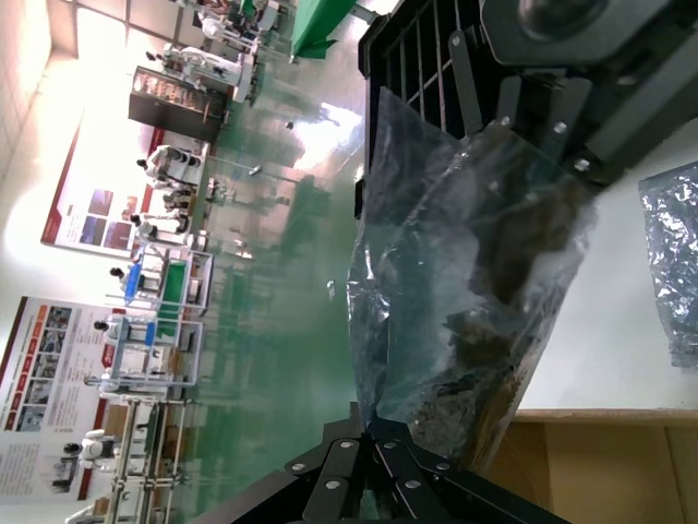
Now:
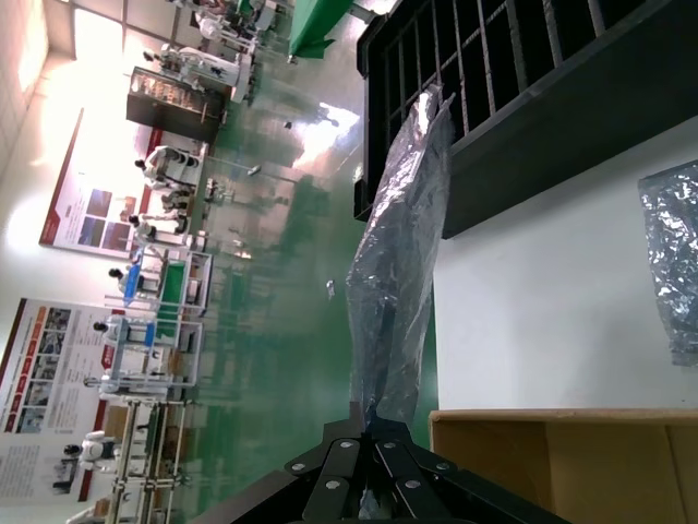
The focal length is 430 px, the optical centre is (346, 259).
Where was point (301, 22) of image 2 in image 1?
[303, 22]
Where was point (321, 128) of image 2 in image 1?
[322, 128]
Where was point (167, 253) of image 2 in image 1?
[168, 253]
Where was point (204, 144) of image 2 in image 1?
[206, 144]
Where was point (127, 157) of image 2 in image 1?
[128, 157]
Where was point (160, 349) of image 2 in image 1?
[161, 349]
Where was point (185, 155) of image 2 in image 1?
[187, 155]
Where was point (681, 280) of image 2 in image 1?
[680, 281]
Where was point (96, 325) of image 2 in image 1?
[97, 324]
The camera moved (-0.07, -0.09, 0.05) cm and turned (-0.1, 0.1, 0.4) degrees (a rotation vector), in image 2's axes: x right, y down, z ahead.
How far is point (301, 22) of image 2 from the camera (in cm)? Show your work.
In image 1: (303, 22)
Lens distortion: small
Corrected for the turn = (303, 22) rotated by (0.1, -0.1, -0.4) degrees = (301, 21)
Parallax in y = 21 − 22 = -1 px, too small to triangulate
Estimated depth ≈ 177.5 cm
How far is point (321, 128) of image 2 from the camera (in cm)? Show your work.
In image 1: (322, 128)
Lens distortion: small
Corrected for the turn = (322, 128) rotated by (0.1, -0.1, -0.4) degrees = (320, 127)
Parallax in x = 320 − 321 = -1 px, too small to triangulate
Estimated depth ≈ 352.3 cm
